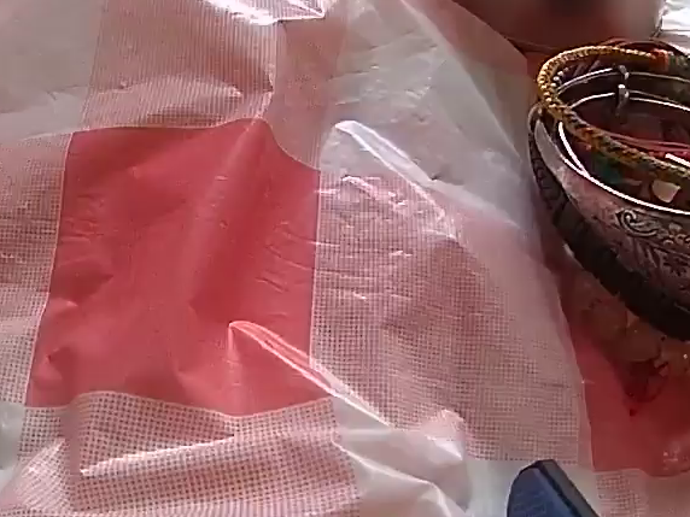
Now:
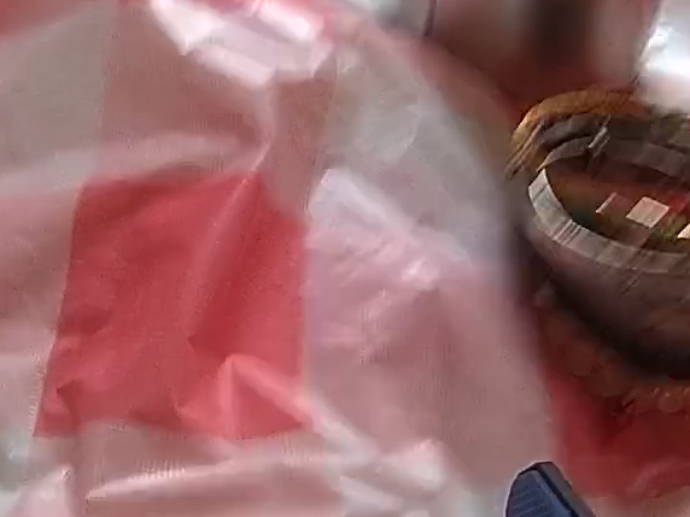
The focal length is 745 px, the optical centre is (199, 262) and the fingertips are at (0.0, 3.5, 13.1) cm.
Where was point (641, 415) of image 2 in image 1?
[671, 381]
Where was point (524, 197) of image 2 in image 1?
[544, 149]
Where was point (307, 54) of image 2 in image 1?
out of view
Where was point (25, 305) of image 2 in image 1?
[16, 266]
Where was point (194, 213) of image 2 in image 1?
[195, 165]
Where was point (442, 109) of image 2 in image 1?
[456, 58]
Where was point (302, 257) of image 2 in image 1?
[310, 213]
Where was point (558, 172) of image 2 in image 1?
[579, 123]
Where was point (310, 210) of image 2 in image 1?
[319, 162]
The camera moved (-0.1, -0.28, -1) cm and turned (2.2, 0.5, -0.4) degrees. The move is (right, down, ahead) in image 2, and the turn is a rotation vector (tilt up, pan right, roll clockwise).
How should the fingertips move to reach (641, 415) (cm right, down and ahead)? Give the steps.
Same point in image 1: (671, 381)
Lens distortion: too large to triangulate
Depth ≈ 13.6 cm
Right of the camera ≈ 9.4 cm
Down from the camera ≈ 3.3 cm
Offset = (right, down, depth) − fingertips = (9.4, 3.3, 13.6) − (0.0, 3.5, 13.1) = (9.4, -0.2, 0.5) cm
Between the fingers? no
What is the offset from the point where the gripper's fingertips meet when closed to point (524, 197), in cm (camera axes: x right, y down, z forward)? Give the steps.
Same point in image 1: (544, 149)
Lens distortion: too large to triangulate
Depth ≈ 15.7 cm
Right of the camera ≈ 7.4 cm
Down from the camera ≈ -1.5 cm
Offset = (right, down, depth) − fingertips = (7.4, -1.5, 15.7) − (0.0, 3.5, 13.1) = (7.4, -5.0, 2.6) cm
Between the fingers? no
